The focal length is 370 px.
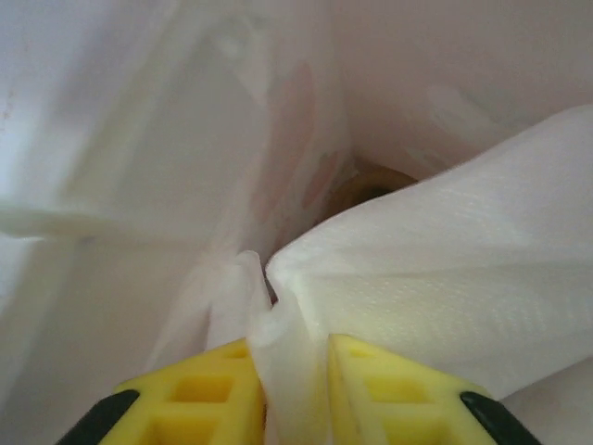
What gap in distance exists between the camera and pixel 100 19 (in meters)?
0.371

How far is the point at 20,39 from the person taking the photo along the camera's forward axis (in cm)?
39.0

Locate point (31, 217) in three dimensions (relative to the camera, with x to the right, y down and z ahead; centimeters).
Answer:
(-26.9, -0.5, 36.8)

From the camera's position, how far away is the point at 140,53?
14.08 inches

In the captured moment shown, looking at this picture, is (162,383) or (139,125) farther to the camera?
(139,125)

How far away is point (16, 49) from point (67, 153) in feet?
0.454

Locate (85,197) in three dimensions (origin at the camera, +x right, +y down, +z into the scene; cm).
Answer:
(-20.5, -2.4, 35.5)

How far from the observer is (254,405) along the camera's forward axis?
6.4cm

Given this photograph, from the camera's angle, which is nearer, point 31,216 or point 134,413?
point 134,413

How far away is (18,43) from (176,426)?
0.488m

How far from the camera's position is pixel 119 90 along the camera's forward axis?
0.359m

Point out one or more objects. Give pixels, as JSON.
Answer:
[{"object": "folded white napkin", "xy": [445, 288]}]

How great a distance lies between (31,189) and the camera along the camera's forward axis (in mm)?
371

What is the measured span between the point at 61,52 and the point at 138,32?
91 mm

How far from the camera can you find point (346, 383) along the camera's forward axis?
2.63 inches

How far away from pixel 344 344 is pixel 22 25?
0.496 meters

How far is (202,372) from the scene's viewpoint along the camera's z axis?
7.2 cm
